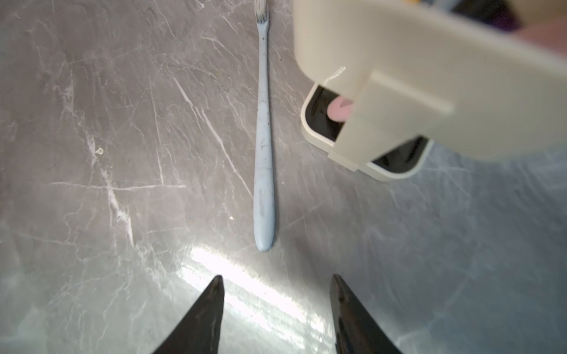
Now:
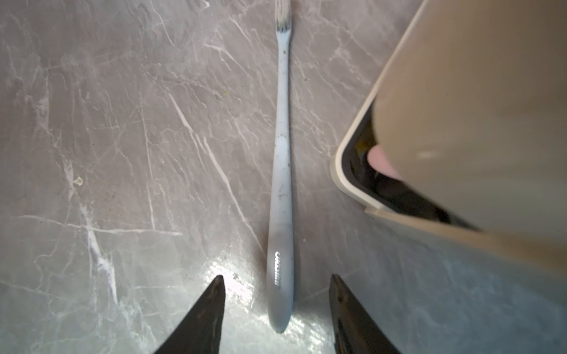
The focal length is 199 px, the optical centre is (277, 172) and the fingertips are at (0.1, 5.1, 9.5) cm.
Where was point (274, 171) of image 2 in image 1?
[257, 129]
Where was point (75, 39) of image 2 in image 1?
[94, 38]
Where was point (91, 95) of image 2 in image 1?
[109, 81]
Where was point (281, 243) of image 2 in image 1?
[263, 183]
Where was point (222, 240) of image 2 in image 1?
[218, 188]
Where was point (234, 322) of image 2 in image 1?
[229, 251]
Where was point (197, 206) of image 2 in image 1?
[198, 163]
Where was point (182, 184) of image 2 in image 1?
[185, 147]
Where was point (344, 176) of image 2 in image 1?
[309, 127]
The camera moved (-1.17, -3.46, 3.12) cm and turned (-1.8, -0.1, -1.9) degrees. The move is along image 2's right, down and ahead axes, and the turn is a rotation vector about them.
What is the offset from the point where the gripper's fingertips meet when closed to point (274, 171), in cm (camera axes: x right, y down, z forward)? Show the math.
Match in image 1: (257, 129)
Lens distortion: small
Corrected for the turn = (257, 129) rotated by (1.8, 0.1, 1.9) degrees = (259, 122)
Parallax in y = 122 - 171 = -49 px
Pixels from centre = 122 - 172 = -50 px
Depth = (focal length × move down - pixels from centre × move ahead) / parallax = (199 × (-3.46) - (-50) × 3.12) / (-49) = (-688.54 - (-156)) / (-49) = -532.54 / (-49) = 10.9 cm
Right of the camera = (x - centre x) × depth / focal length = (274 - 277) × 10.9 / 199 = -0.2 cm
Down from the camera = (y - centre y) × depth / focal length = (171 - 172) × 10.9 / 199 = -0.1 cm
Offset = (right, down, depth) - fingertips = (-0.2, -0.1, 10.9) - (0.1, 5.1, 9.5) = (-0.3, -5.2, 1.4) cm
Would the fingertips close on that exact spot? no
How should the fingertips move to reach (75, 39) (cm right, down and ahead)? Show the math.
Match in image 1: (94, 38)
Lens distortion: small
Corrected for the turn = (94, 38) rotated by (1.8, 0.1, 1.9) degrees = (95, 23)
Parallax in x = 95 - 75 = 20 px
Pixels from centre = 95 - 277 = -182 px
Depth = (focal length × move right - pixels from centre × move ahead) / parallax = (199 × (-1.17) - (-182) × 3.12) / 20 = (-232.83 - (-567.84)) / 20 = 335.01 / 20 = 16.8 cm
Right of the camera ≈ -17.1 cm
Down from the camera ≈ -10.5 cm
Offset = (right, down, depth) - fingertips = (-17.1, -10.5, 16.8) - (0.1, 5.1, 9.5) = (-17.2, -15.6, 7.3) cm
Would the fingertips close on that exact spot? no
